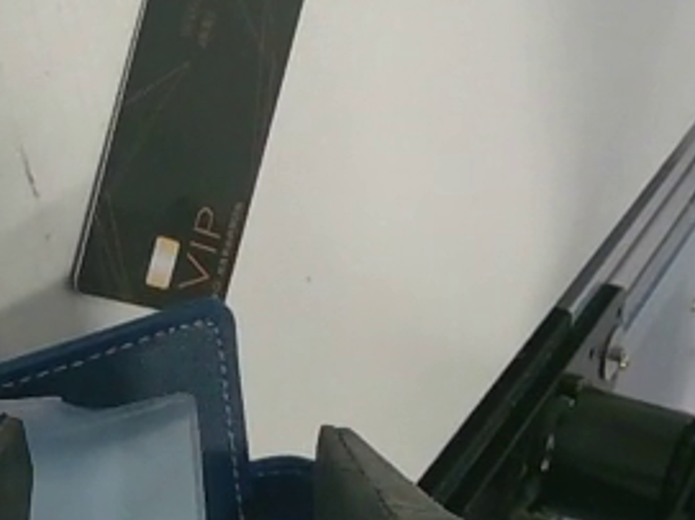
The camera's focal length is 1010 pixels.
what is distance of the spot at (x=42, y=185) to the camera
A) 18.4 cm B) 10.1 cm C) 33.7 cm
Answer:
A
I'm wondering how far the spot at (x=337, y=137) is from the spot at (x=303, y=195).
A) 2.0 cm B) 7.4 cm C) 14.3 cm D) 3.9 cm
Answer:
A
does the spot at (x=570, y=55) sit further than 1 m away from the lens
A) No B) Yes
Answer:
A
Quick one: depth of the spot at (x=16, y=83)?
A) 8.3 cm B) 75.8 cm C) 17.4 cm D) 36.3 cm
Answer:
C
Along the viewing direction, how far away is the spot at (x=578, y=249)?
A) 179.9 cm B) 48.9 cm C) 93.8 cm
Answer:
B
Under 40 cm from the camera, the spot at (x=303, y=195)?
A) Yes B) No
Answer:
A
